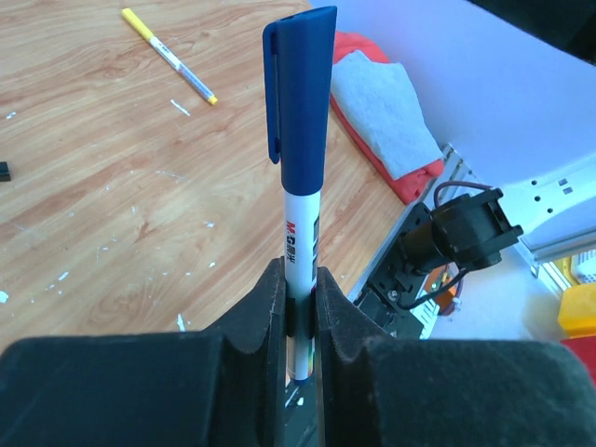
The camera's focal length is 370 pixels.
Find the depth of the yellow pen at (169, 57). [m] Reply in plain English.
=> The yellow pen at (169, 57) lies at roughly 0.421 m from the camera.
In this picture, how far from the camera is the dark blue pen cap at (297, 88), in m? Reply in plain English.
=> Looking through the camera, the dark blue pen cap at (297, 88) is about 0.074 m away.
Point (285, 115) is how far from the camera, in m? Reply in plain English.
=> Point (285, 115) appears at a camera distance of 0.078 m.
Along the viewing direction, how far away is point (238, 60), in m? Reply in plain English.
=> The range from the camera to point (238, 60) is 0.493 m.
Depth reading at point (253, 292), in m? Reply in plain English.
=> From the viewpoint of this photo, point (253, 292) is 0.108 m away.
